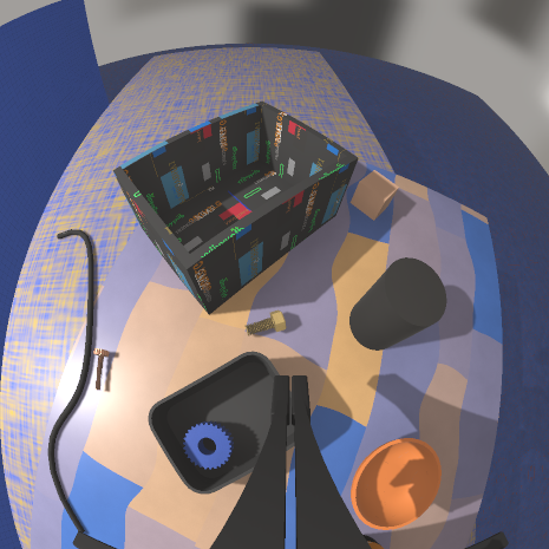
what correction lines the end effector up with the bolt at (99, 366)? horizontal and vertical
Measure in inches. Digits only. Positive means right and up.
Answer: [-6.4, -1.1]
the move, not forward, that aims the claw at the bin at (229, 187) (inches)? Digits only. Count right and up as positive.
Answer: [-2.7, 4.5]
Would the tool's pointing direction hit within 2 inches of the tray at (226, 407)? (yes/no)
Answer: No.
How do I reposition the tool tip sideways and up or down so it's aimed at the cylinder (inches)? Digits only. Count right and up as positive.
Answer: [2.8, 1.2]
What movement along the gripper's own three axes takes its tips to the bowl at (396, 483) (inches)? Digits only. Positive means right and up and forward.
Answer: [3.6, -4.8, -0.1]
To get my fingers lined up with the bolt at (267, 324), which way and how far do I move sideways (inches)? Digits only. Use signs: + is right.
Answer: -0.7
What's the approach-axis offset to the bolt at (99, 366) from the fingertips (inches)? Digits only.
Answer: 1.4
